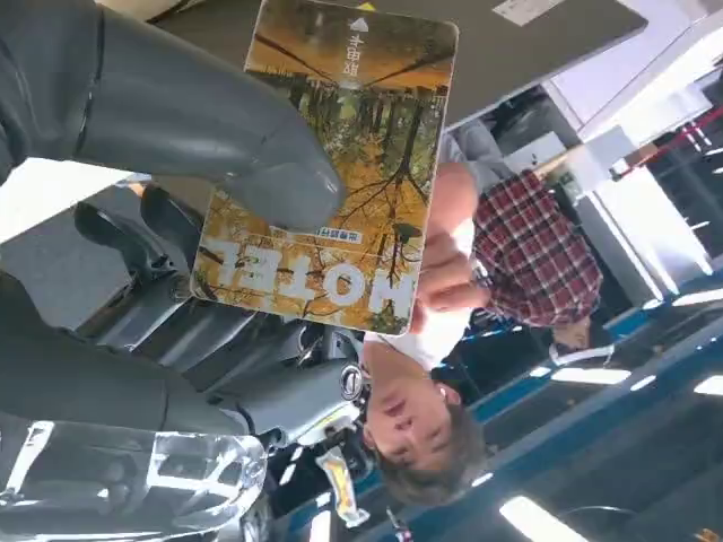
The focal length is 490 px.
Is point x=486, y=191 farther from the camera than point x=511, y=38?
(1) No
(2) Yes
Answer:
(2) Yes
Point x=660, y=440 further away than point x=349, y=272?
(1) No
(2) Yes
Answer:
(2) Yes
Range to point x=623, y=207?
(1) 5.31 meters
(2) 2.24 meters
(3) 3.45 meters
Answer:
(1) 5.31 meters
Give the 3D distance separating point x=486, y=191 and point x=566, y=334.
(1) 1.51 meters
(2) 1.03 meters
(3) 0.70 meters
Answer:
(3) 0.70 meters
